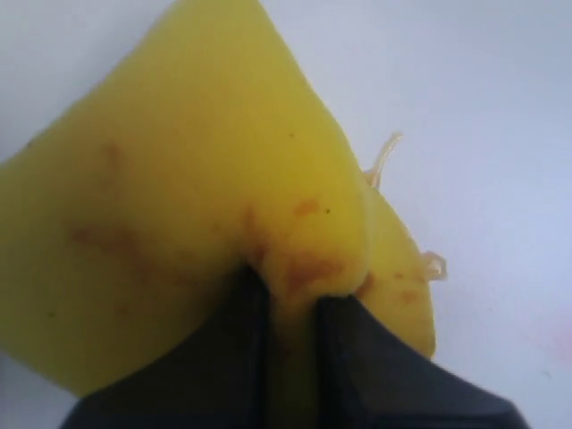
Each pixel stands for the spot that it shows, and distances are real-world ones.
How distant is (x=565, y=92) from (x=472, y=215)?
5.1 cm

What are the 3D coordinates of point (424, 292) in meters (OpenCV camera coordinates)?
(0.046, 0.031, 0.144)

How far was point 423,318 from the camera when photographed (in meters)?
0.14

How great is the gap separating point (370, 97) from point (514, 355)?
3.91 inches

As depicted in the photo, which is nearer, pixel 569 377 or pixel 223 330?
pixel 223 330

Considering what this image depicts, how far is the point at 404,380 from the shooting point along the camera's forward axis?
64 millimetres

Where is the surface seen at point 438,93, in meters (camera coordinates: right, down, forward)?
(0.053, -0.036, 0.152)

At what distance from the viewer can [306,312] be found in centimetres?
10.4

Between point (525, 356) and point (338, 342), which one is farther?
point (525, 356)

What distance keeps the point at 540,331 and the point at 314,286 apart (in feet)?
0.30

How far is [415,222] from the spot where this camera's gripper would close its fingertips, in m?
0.06

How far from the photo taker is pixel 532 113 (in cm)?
14.9

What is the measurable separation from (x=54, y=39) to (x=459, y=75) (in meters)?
0.15

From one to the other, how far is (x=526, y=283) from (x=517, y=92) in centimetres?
6.4

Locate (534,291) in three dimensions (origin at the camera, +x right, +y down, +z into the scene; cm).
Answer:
(8.3, 3.2, 14.8)

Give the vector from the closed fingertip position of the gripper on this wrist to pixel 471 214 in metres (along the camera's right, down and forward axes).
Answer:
(0.062, -0.028, 0.030)

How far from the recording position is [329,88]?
0.509ft

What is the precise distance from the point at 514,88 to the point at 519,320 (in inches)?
3.06

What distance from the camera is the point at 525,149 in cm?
14.9

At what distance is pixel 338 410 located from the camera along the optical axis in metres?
0.07

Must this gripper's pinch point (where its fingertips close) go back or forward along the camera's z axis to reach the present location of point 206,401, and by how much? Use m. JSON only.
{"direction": "back", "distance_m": 0.065}

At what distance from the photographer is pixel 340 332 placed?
3.23 inches

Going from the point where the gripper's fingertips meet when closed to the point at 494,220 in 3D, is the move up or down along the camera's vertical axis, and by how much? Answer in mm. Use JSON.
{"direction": "up", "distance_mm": 26}

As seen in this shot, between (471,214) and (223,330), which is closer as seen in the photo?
(223,330)

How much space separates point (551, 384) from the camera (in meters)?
0.15
